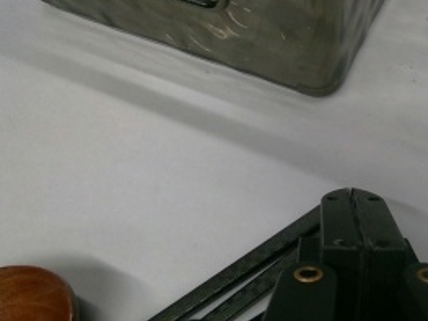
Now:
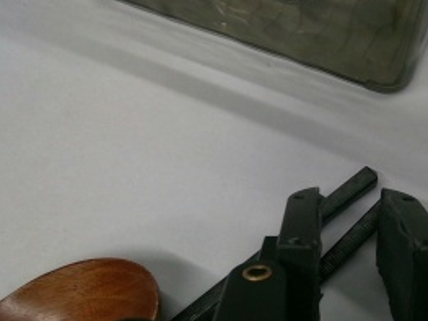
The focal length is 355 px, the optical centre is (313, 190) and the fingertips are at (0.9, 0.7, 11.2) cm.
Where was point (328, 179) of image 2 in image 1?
[260, 181]
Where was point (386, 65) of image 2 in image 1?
[316, 71]
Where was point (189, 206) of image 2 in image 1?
[121, 209]
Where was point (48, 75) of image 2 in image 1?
out of view
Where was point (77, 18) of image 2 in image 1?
[25, 29]
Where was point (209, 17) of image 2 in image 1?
[146, 26]
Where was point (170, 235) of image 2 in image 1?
[100, 238]
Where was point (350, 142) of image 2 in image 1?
[282, 145]
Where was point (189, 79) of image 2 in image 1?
[130, 86]
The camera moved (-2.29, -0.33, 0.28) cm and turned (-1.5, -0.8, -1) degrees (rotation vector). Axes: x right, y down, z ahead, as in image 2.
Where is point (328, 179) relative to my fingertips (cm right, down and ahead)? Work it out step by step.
In image 1: (260, 181)
Lens distortion: small
With the camera's turn undone = (260, 181) rotated by (1.5, 0.8, 1) degrees = (265, 171)
Disparity in x = 265 - 328 = -63 px
Pixels from centre = 265 - 313 = -48 px
Depth = (focal length * move right - pixels from centre * move ahead) / disparity = (355 * (-2.29) - (-48) * 0.28) / (-63) = (-812.95 - (-13.44)) / (-63) = -799.51 / (-63) = 12.7 cm
Right of the camera = (x - centre x) * depth / focal length = (328 - 313) * 12.7 / 355 = 0.5 cm
Down from the camera = (y - centre y) * depth / focal length = (179 - 190) * 12.7 / 355 = -0.4 cm
Offset = (right, down, depth) - fingertips = (0.5, -0.4, 12.7) - (0.9, 0.7, 11.2) = (-0.4, -1.1, 1.5) cm
Is that point where the fingertips would close? no
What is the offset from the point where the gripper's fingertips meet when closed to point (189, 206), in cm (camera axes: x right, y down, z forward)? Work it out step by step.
In image 1: (121, 209)
Lens distortion: small
With the camera's turn undone = (121, 209) rotated by (1.5, 0.8, 1) degrees = (127, 196)
Disparity in x = 127 - 189 = -62 px
Pixels from centre = 127 - 313 = -186 px
Depth = (focal length * move right - pixels from centre * move ahead) / disparity = (355 * (-2.29) - (-186) * 0.28) / (-62) = (-812.95 - (-52.08)) / (-62) = -760.87 / (-62) = 12.3 cm
Right of the camera = (x - centre x) * depth / focal length = (189 - 313) * 12.3 / 355 = -4.3 cm
Down from the camera = (y - centre y) * depth / focal length = (206 - 190) * 12.3 / 355 = 0.6 cm
Offset = (right, down, depth) - fingertips = (-4.3, 0.6, 12.3) - (0.9, 0.7, 11.2) = (-5.2, -0.1, 1.1) cm
Is that point where the fingertips would close? no
